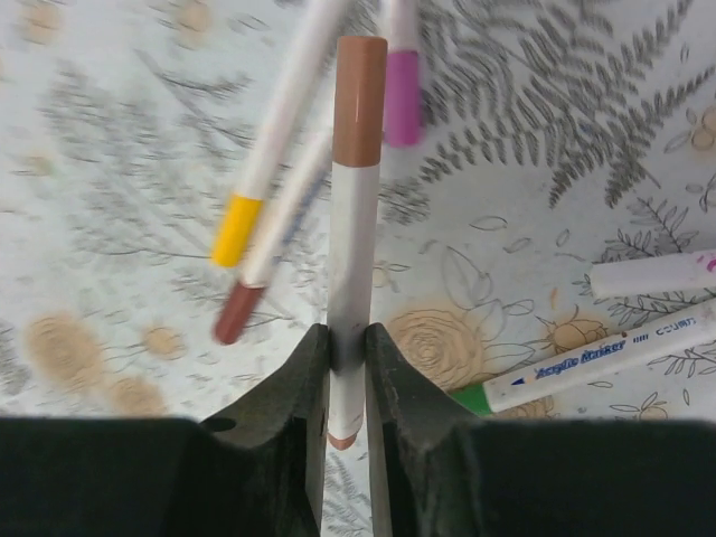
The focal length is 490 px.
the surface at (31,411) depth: 242 millimetres
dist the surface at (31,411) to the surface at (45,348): 41 millimetres
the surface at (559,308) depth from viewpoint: 180 millimetres
